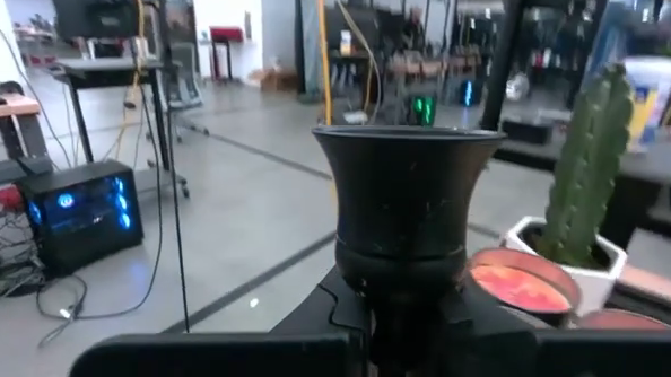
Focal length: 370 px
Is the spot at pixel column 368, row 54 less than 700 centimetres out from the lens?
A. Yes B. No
A
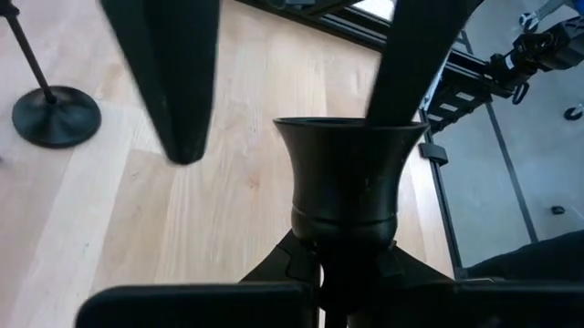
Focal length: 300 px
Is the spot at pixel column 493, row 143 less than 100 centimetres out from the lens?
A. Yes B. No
B
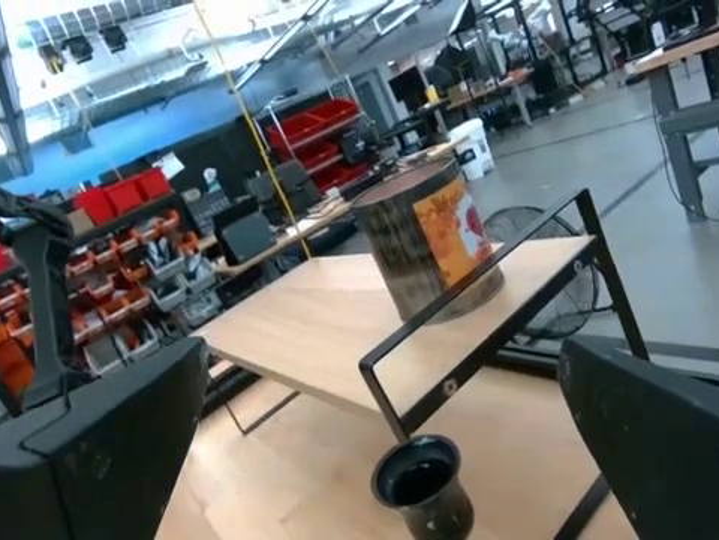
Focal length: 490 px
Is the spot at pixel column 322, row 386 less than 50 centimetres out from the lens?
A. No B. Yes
B
